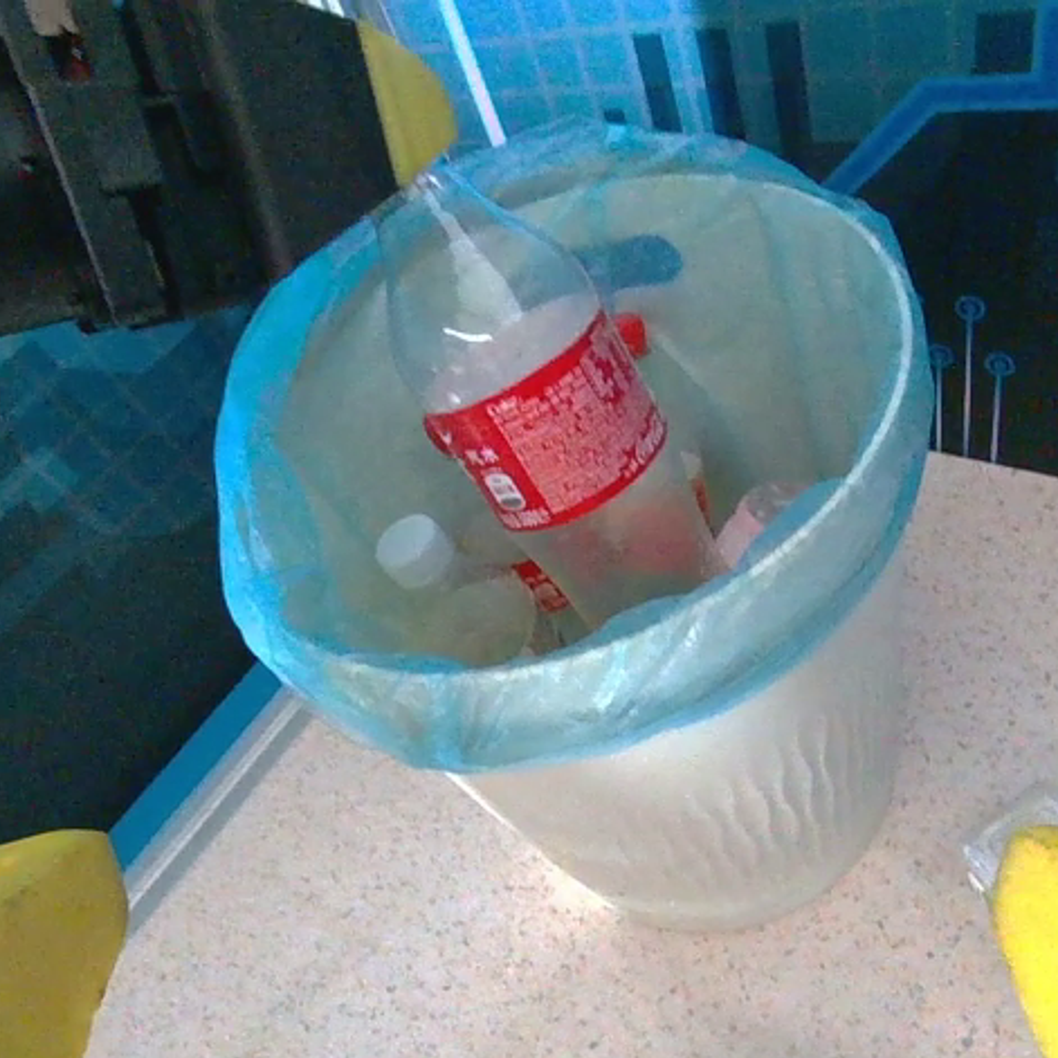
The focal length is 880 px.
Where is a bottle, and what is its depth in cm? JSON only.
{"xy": [517, 365], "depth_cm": 23.7}
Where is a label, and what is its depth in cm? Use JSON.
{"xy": [562, 439], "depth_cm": 24.8}
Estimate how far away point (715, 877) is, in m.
0.389
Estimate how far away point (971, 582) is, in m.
0.545
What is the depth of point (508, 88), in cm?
60.4
